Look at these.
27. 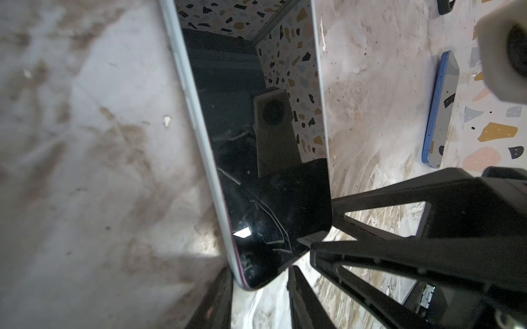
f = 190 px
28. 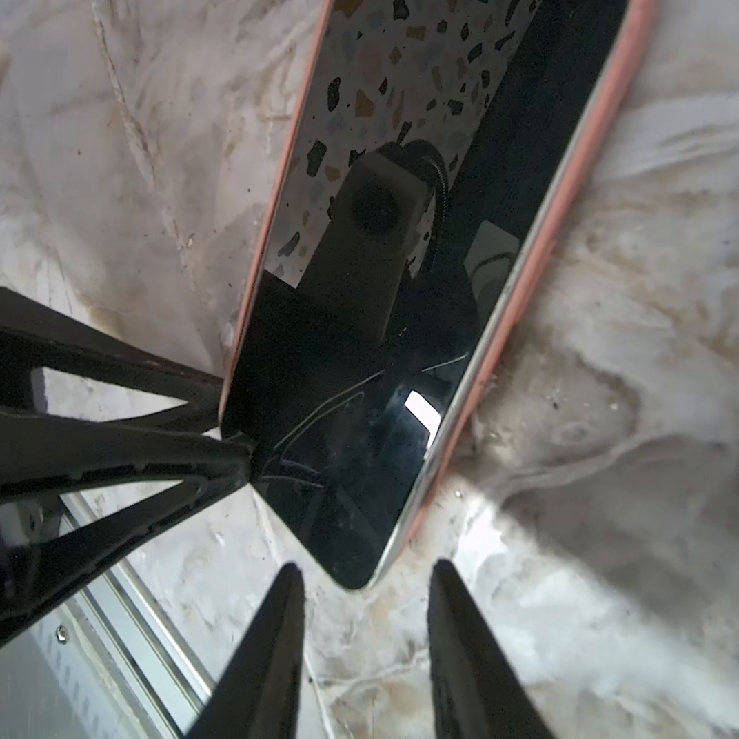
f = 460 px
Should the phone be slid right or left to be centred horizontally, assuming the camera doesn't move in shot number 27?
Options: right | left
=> left
